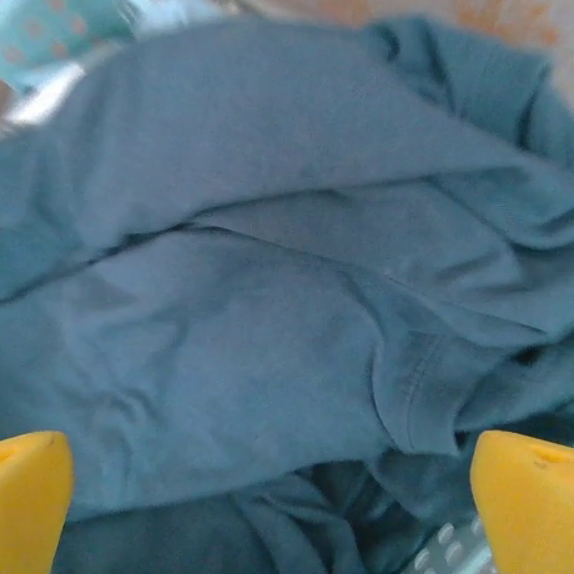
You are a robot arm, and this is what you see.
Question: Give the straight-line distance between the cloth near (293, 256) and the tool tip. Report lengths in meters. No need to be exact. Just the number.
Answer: 0.09

